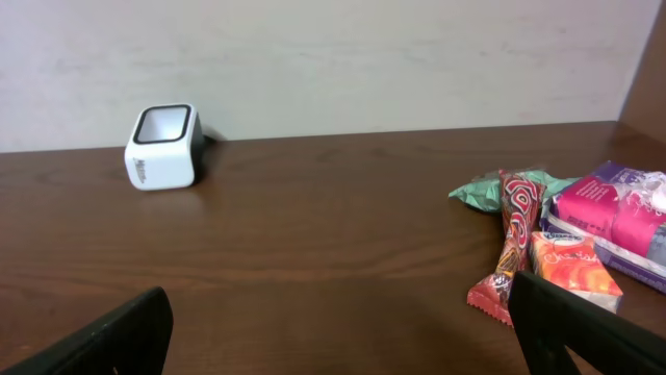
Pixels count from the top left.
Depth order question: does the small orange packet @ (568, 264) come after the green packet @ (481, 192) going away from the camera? No.
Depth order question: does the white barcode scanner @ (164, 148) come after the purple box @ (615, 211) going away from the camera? Yes.
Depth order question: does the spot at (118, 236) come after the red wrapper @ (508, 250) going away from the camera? Yes.
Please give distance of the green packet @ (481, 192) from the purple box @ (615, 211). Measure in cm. Roughly 12.0 centimeters.
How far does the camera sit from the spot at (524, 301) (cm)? 8.8 centimeters, roughly.
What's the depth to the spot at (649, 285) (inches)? It's about 11.8 inches away.
